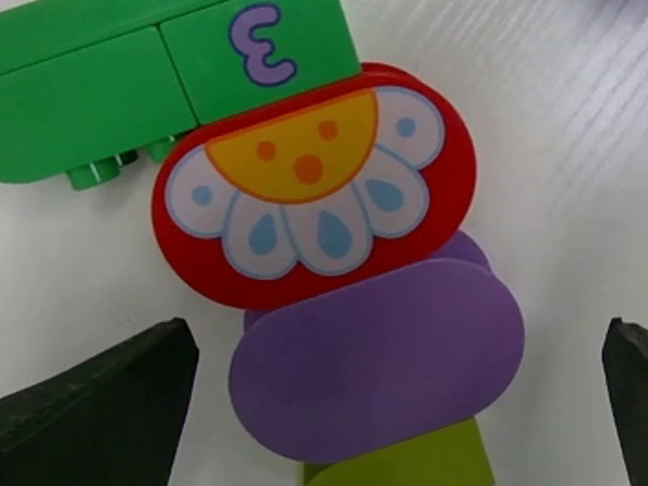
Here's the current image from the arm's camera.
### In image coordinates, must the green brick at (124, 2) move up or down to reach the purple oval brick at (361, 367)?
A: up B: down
B: down

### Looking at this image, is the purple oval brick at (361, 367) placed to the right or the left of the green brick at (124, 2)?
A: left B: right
B: right

